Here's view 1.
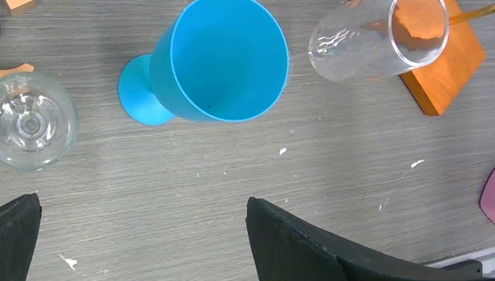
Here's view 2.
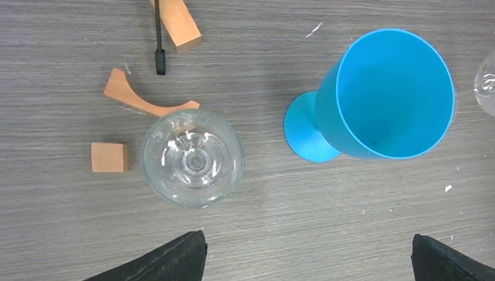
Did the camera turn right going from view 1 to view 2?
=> no
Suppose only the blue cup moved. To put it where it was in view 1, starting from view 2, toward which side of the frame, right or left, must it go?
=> left
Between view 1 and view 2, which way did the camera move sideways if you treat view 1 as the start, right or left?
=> left
